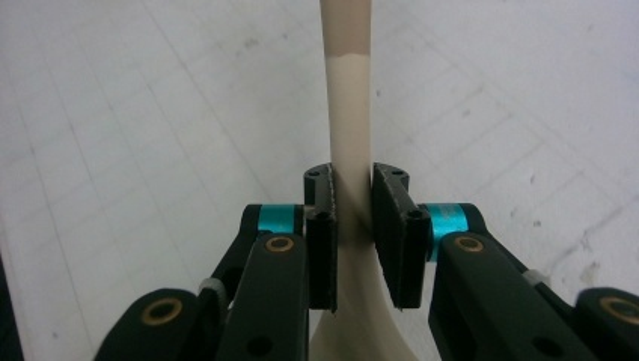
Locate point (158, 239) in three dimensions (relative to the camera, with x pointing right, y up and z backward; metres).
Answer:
(-0.075, -0.028, -0.153)

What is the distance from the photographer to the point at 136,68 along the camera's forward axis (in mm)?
200

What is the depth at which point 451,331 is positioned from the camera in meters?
0.07

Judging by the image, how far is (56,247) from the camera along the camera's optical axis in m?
0.16

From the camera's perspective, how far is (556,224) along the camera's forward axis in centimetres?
13.7

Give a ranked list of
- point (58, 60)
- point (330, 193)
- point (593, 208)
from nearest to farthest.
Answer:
point (330, 193)
point (593, 208)
point (58, 60)

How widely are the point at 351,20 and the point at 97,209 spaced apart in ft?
0.50

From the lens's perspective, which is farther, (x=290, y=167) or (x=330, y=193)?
(x=290, y=167)

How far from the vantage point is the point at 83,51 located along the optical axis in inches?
8.30

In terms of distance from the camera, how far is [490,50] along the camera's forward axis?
17.8 cm

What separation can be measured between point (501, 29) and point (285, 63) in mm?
123

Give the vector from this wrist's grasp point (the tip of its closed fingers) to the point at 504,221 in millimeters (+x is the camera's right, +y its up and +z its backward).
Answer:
(71, -11, -28)

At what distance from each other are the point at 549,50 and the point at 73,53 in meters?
0.29

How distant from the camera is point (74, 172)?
6.83 inches

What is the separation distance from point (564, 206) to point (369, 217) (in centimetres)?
10.1

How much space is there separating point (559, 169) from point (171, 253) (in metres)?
0.18

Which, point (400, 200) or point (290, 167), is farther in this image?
point (290, 167)

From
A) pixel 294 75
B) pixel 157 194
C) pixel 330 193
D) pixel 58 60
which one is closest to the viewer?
pixel 330 193

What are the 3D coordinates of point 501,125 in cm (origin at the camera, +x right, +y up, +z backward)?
(8.8, 2.7, -15.9)

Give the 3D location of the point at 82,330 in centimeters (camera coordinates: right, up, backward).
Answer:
(-10.2, -6.5, -14.0)

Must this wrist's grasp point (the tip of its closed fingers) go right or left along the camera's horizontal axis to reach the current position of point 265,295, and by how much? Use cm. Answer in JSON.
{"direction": "left", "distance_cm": 1.8}

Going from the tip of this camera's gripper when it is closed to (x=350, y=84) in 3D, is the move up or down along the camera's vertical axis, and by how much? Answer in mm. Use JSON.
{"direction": "up", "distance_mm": 33}

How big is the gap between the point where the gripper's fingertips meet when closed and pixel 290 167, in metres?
0.06

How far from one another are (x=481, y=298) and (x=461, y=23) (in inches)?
7.17

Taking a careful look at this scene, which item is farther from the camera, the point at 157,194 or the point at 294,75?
the point at 294,75

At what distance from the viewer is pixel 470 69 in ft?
0.57

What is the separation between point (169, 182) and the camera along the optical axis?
16.5 cm
